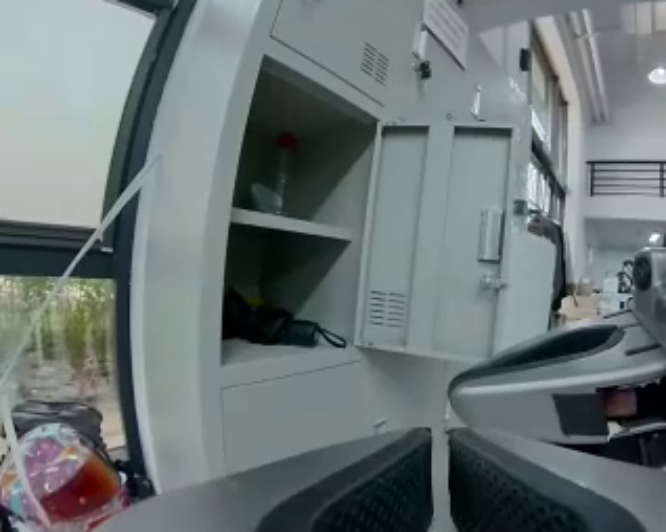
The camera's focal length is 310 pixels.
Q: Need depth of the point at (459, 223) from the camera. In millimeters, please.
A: about 498 mm
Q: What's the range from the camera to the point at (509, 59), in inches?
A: about 80.5 in
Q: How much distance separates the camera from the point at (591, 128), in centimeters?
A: about 473.9 cm
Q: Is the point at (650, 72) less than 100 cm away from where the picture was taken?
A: nope
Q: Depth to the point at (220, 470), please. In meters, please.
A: about 0.408 m
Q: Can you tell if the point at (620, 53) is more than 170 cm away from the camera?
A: yep
